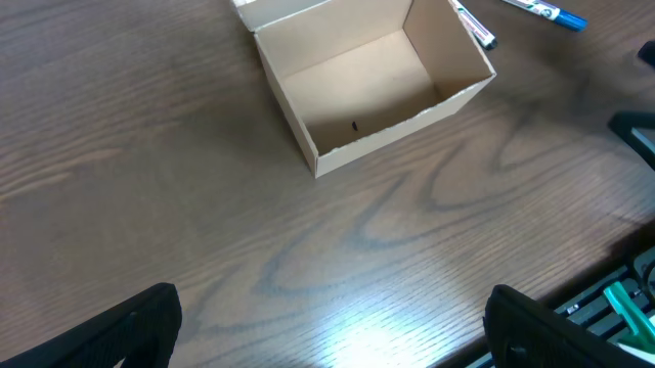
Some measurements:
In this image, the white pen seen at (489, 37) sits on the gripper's right.
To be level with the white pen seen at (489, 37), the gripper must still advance 38 centimetres.
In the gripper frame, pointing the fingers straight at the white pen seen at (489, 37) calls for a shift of 20 centimetres to the right and 6 centimetres up.
